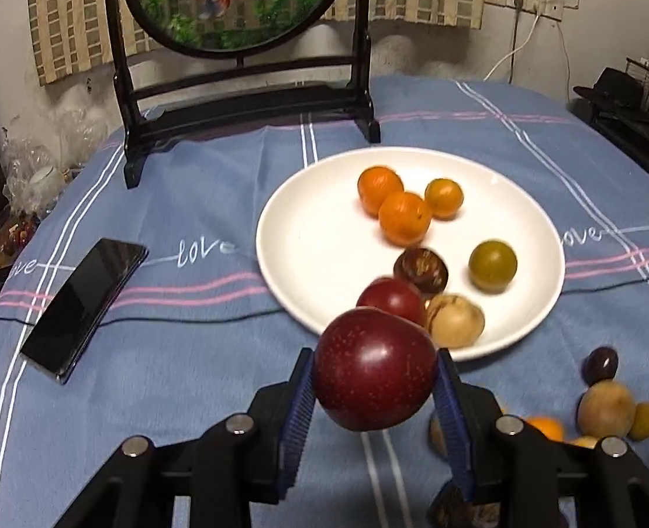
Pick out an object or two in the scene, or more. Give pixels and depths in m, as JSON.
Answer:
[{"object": "dark red plum", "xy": [373, 369], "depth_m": 0.094}, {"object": "white plate", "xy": [315, 222], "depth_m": 0.326}, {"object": "black phone", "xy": [84, 299], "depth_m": 0.274}]

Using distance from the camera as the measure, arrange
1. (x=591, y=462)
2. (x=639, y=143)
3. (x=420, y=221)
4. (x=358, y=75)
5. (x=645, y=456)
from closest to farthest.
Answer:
1. (x=591, y=462)
2. (x=645, y=456)
3. (x=420, y=221)
4. (x=358, y=75)
5. (x=639, y=143)

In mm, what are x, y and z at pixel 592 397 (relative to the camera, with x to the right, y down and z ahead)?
(168, 87, 170)

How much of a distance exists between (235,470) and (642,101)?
5.096 feet

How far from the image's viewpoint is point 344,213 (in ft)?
1.10

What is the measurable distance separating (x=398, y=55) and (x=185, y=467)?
120.8 centimetres

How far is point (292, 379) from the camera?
10.0 cm

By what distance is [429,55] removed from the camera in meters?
1.00

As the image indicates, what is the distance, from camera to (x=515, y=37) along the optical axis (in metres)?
0.94

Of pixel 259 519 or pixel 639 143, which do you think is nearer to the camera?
pixel 259 519

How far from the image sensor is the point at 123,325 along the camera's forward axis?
26.1 cm

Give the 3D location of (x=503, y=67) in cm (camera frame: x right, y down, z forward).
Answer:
(59.7, -69.1, 100.0)

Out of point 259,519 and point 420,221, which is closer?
point 259,519

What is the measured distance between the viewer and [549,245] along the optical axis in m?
0.26

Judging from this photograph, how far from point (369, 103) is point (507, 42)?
0.93 meters

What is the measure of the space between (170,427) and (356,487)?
0.403ft

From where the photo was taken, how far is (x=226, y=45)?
40.6cm

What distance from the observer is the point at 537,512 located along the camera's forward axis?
0.146 ft
